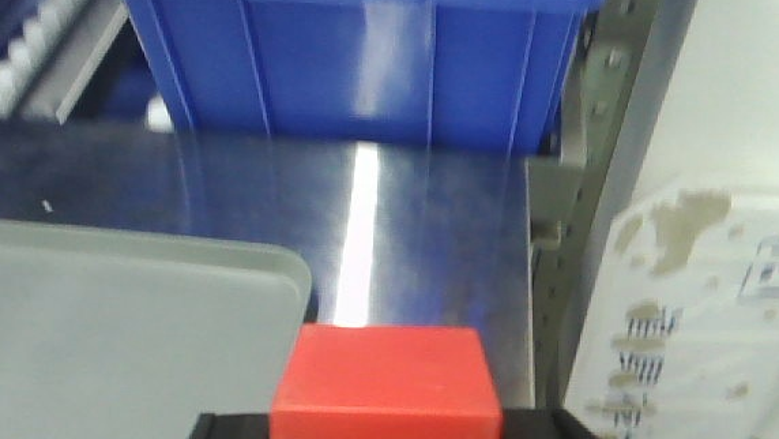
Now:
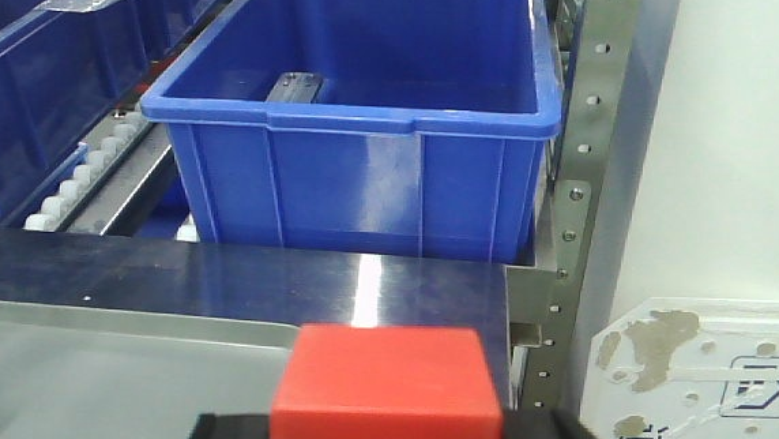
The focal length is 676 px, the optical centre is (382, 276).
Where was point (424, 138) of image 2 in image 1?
[436, 9]
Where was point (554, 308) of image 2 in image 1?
[576, 196]
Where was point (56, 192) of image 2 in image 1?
[5, 56]
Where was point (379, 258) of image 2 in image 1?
[380, 151]
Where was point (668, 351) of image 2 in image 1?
[692, 234]
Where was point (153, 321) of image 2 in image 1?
[121, 238]
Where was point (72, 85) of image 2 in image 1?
out of view
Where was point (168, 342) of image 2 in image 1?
[140, 263]
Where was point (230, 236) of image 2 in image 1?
[208, 119]
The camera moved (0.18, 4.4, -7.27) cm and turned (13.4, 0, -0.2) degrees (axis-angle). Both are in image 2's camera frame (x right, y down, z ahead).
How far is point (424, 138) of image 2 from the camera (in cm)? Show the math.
Same point in image 1: (436, 9)
Lens distortion: small
Corrected for the turn = (436, 9) rotated by (-13.4, 0, 0.2) degrees = (433, 179)
Shift in y = 179 - 138 = 41 px
Pixels from centre = 179 - 276 = -97 px
Depth = (focal length * move down - pixels from centre * move ahead) / shift = (676 * 4.4 - (-97) * (-7.27)) / 41 = (2974.4 - 705.19) / 41 = 2269.21 / 41 = 55.3 cm
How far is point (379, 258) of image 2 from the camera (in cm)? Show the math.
Same point in image 1: (380, 151)
Lens distortion: small
Corrected for the turn = (380, 151) rotated by (-13.4, 0, 0.2) degrees = (380, 311)
Shift in y = 311 - 258 = 53 px
Pixels from centre = 311 - 276 = 35 px
Depth = (focal length * move down - pixels from centre * move ahead) / shift = (676 * 4.4 - 35 * (-7.27)) / 53 = (2974.4 - (-254.45)) / 53 = 3228.85 / 53 = 60.9 cm
